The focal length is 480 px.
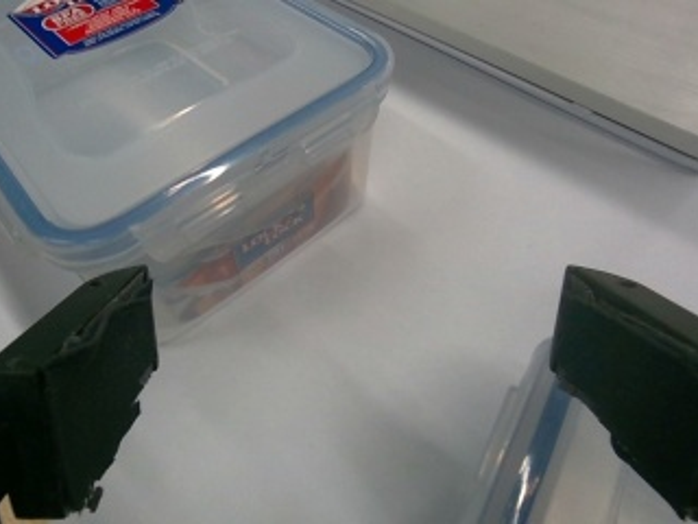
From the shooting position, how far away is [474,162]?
8.76 inches

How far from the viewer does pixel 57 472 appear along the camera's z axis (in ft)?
0.192

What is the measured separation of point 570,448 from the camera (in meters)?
0.150

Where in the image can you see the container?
(136,132)

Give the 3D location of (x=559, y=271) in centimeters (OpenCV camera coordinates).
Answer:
(8.0, 0.4, 18.8)

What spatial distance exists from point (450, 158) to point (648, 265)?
3.58 inches

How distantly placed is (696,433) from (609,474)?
0.093 m

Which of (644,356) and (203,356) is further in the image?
(203,356)

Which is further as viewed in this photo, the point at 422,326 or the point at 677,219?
the point at 677,219

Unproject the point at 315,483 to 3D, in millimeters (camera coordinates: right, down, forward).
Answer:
(-10, 67, 143)

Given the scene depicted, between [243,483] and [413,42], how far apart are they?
24.9cm

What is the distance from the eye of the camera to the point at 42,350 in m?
0.061

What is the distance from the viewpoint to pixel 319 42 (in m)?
0.170

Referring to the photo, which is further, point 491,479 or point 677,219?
point 677,219

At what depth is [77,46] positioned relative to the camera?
0.536 ft

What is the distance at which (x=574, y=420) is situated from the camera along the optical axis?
0.155 metres

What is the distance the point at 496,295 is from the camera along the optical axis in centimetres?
18.2

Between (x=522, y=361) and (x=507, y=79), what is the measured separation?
0.518 ft
